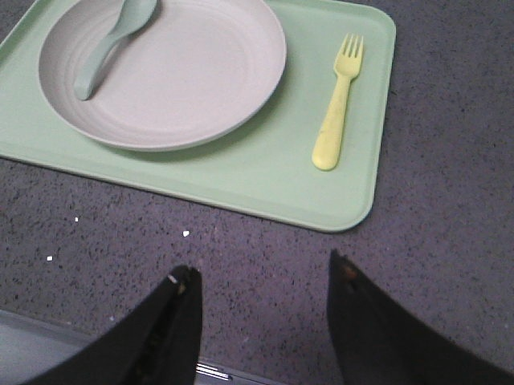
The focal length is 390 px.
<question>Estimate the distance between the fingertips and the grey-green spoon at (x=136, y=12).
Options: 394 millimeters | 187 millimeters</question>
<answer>394 millimeters</answer>
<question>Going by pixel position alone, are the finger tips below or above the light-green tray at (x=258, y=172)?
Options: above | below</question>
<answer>below</answer>
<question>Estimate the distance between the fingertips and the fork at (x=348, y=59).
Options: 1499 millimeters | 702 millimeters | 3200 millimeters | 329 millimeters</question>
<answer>329 millimeters</answer>
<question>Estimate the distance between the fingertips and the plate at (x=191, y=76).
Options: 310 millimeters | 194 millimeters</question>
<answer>310 millimeters</answer>
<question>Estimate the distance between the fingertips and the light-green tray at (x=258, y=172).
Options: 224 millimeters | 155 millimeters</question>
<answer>224 millimeters</answer>
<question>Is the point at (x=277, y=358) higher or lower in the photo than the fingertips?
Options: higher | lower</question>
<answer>lower</answer>
